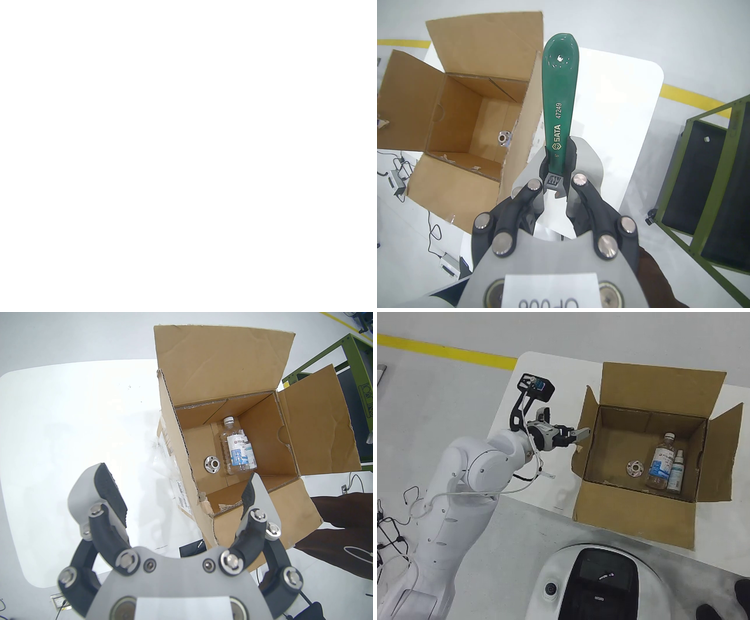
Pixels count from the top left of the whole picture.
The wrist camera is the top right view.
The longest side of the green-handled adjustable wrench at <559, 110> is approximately 12 centimetres.
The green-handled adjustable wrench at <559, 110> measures 2 centimetres across.
